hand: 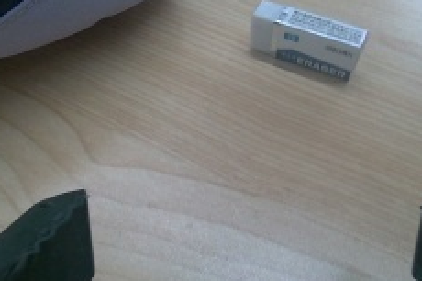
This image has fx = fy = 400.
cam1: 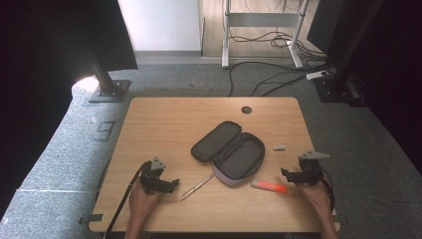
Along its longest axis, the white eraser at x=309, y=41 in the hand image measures 4 cm.
